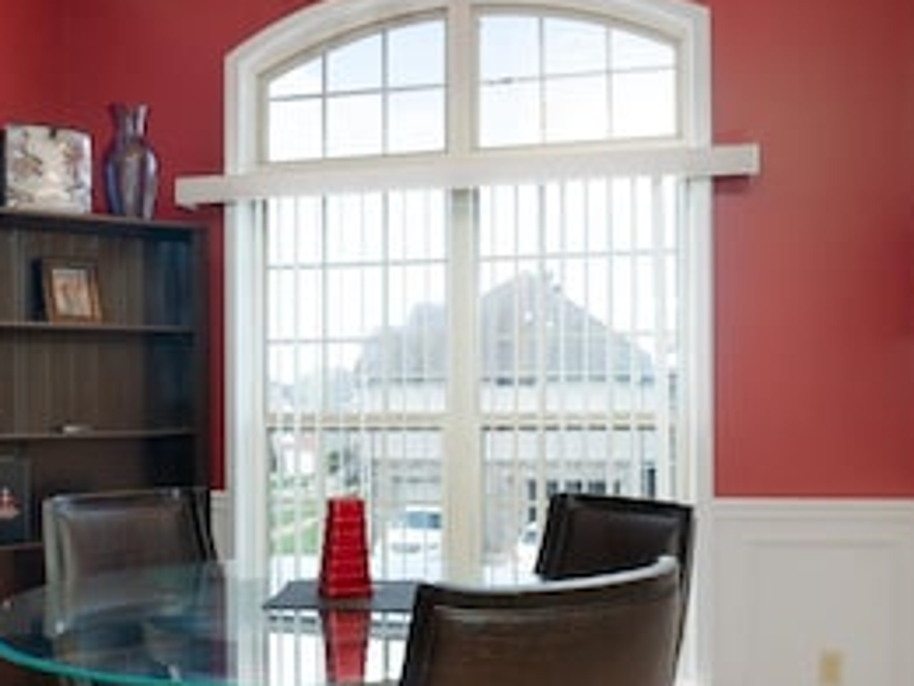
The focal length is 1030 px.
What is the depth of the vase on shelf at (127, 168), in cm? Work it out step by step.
Edges: (133, 103), (133, 219)
True span ~ 40.0 cm
Span in pixels = 219 - 103 = 116 px
Distance = focal length * true span / span in pixels = 1030 * 40.0 / 116 = 355.2 cm
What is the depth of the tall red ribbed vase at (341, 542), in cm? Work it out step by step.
Edges: (345, 494), (344, 603)
True span ~ 24.4 cm
Span in pixels = sqrt((345 - 344)**2 + (603 - 494)**2) = 109 px
Distance = focal length * true span / span in pixels = 1030 * 24.4 / 109 = 230.6 cm
